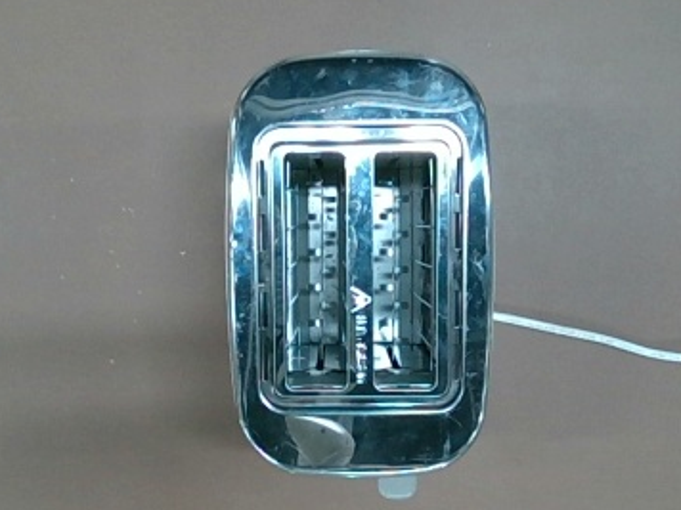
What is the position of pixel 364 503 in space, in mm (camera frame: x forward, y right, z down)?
(619, 20, 211)

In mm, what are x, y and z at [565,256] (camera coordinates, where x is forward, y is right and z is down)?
(608, 183, 2)

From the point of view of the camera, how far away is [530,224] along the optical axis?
1.991 ft

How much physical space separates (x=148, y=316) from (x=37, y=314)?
9.3 centimetres

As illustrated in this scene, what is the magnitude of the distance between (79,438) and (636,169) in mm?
512

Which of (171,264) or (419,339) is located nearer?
(419,339)

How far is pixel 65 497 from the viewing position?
2.025 feet

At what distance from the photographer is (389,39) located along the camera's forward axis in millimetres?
600

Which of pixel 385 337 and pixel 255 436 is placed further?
pixel 385 337

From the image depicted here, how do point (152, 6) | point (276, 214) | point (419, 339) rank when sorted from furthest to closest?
1. point (152, 6)
2. point (419, 339)
3. point (276, 214)

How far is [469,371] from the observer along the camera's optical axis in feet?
1.44

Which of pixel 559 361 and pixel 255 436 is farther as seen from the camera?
pixel 559 361

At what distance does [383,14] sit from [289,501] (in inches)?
16.10

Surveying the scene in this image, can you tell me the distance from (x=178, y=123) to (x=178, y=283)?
131 mm

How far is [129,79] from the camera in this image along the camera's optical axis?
601 millimetres

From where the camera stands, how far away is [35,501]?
2.025ft

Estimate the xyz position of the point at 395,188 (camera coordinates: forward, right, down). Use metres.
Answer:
(0.482, 0.035, -0.043)

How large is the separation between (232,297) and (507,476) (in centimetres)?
31.8

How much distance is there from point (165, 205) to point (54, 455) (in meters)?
0.23

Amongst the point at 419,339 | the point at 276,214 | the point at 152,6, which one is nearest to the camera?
the point at 276,214

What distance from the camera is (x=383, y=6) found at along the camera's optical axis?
0.60m

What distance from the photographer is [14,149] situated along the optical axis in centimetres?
60.3

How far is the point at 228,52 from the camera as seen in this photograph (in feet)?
1.97
